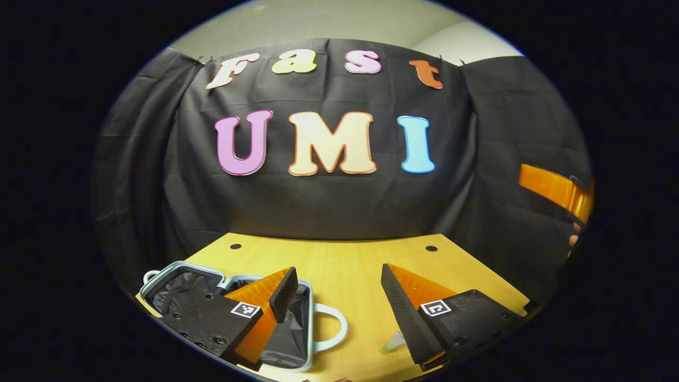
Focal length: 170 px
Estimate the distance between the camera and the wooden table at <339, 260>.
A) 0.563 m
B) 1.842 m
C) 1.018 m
A
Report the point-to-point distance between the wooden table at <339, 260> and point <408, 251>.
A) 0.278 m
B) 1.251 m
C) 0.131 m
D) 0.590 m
A
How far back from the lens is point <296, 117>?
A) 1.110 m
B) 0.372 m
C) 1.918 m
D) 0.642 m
D
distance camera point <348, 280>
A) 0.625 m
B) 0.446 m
B
